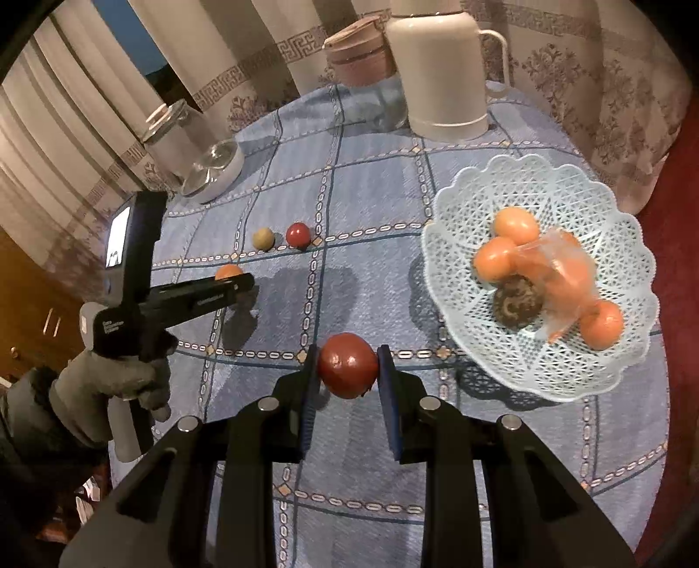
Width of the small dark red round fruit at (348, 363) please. Approx. 1.1 inches
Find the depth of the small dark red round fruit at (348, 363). Approx. 4.2 inches
